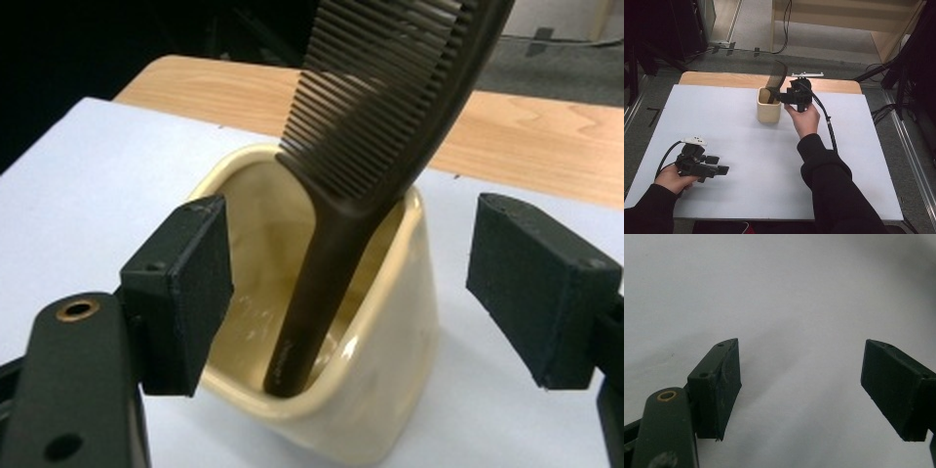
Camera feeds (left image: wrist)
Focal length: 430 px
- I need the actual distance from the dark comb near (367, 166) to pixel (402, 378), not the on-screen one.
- 8.1 centimetres.
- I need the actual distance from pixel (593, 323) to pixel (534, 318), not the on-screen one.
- 1.0 centimetres.
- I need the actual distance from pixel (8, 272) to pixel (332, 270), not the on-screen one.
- 31.0 centimetres.
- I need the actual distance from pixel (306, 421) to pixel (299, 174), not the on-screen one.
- 7.3 centimetres.
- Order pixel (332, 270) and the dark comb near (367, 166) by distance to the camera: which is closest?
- The dark comb near (367, 166).
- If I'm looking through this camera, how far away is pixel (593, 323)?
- 7.5 centimetres.
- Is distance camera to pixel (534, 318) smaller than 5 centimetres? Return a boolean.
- False
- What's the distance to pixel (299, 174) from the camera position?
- 13.7 centimetres.
